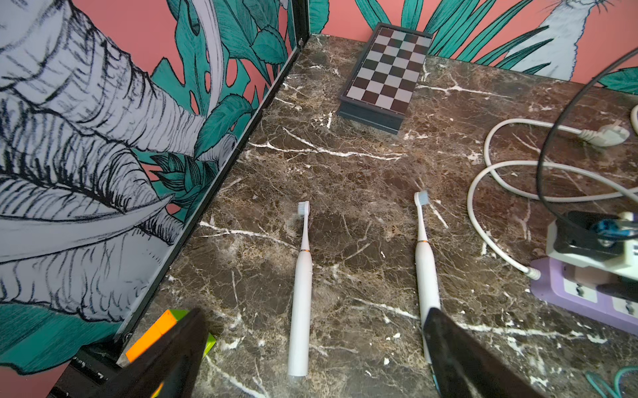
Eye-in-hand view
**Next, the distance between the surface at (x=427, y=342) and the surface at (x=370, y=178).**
They're about 12.0 in apart.

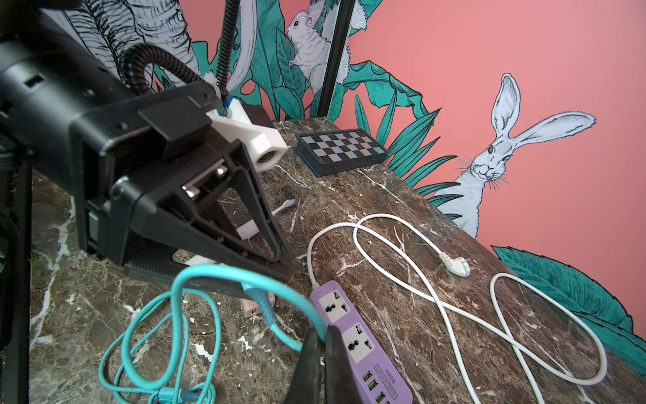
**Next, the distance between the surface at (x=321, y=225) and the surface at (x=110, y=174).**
They're about 14.7 in apart.

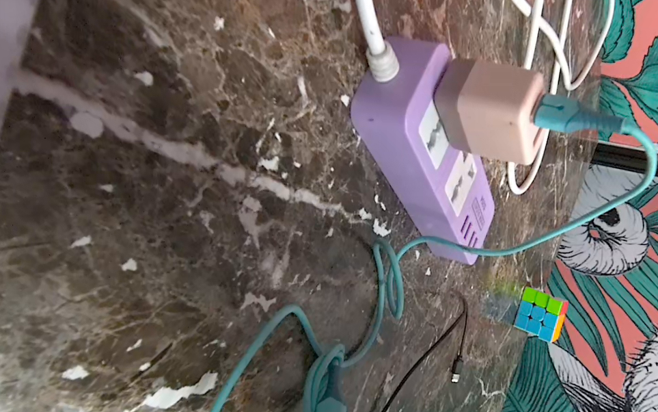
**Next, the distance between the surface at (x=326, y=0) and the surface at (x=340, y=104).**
They're about 1.6 in apart.

